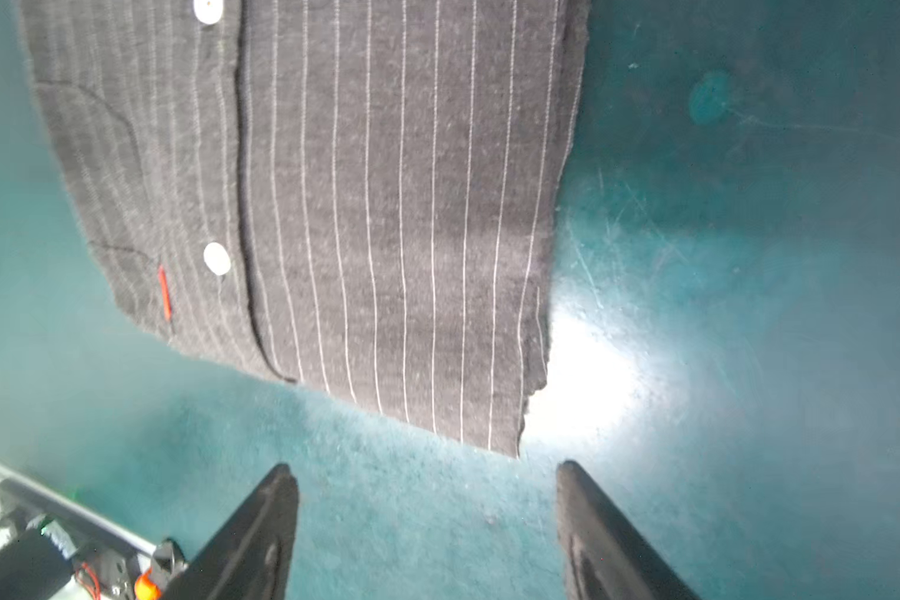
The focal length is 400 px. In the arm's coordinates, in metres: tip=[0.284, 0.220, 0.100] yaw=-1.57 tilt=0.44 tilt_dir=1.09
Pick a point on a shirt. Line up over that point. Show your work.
Shirt: pixel (330, 162)
Going straight down, the gripper lands at: (477, 349)
Gap right in the image ≈ -0.054 m
Gap up in the image ≈ 0.068 m
Image right, in the arm's axes = (cos(yaw), sin(yaw)) = (cos(-1.57), sin(-1.57)) = (0.001, -1.000)
Image up, in the arm's axes = (-sin(yaw), cos(yaw)) = (1.000, 0.001)
Move = gap right × image right + gap up × image up = -0.054 × (0.001, -1.000) + 0.068 × (1.000, 0.001) = (0.068, 0.054) m
Goal = tip + move = (0.284, 0.220) + (0.068, 0.054) = (0.352, 0.274) m
Length of the move = √(0.068² + 0.054²) = 0.087 m
Lined up already (within 0.02 m)? 0.087 ≥ 0.02, so no
